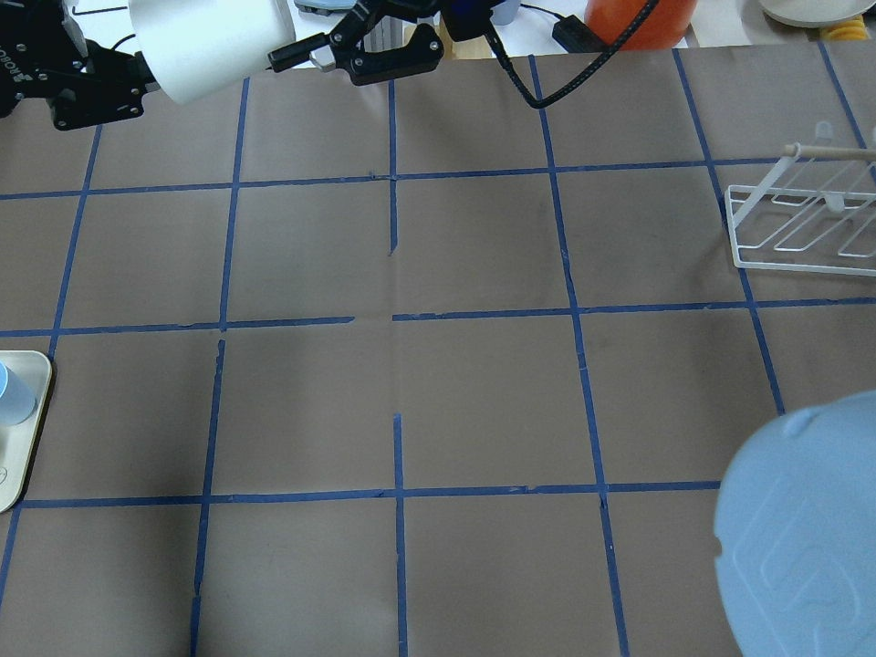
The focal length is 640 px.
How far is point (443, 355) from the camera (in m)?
0.86
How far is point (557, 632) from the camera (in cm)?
71.4
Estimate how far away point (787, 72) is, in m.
1.03
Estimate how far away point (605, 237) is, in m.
0.92
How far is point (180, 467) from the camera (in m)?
0.81
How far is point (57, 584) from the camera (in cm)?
76.7
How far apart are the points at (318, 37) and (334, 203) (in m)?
0.57
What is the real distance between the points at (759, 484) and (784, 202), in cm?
83.0
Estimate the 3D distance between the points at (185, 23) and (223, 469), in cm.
56.6
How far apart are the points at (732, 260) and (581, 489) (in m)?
0.40
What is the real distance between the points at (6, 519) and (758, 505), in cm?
84.4
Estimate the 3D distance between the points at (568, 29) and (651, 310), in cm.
60.1
